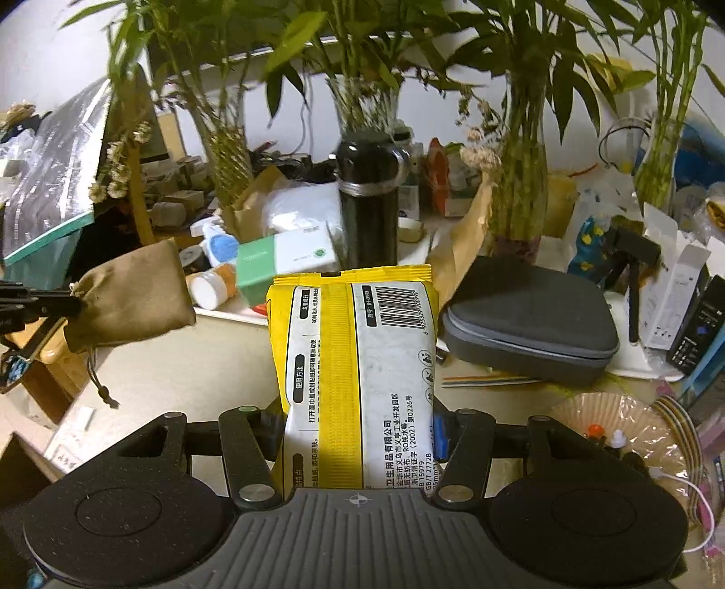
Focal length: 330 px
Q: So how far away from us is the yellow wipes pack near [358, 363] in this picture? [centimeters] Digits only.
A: 11.4
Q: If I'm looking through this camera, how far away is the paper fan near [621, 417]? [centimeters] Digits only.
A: 28.1
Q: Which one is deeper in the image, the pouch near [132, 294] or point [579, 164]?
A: point [579, 164]
